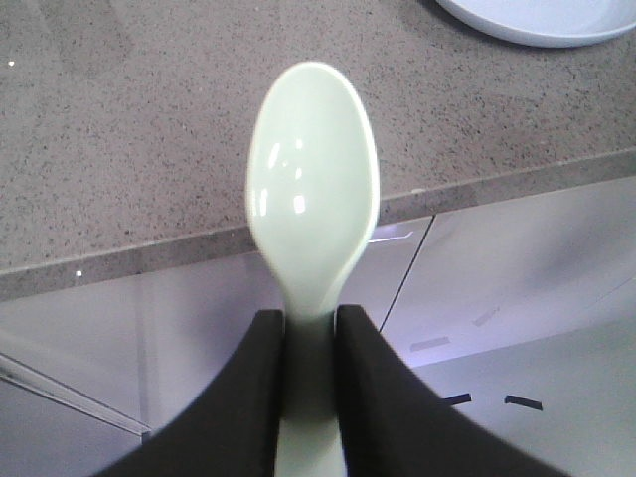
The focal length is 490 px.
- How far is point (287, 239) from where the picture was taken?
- 12.2 centimetres.
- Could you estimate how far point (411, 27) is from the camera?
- 42.3 centimetres.
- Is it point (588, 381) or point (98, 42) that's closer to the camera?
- Point (98, 42).
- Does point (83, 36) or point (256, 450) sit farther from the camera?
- Point (83, 36).
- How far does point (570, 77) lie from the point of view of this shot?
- 39.4 centimetres.
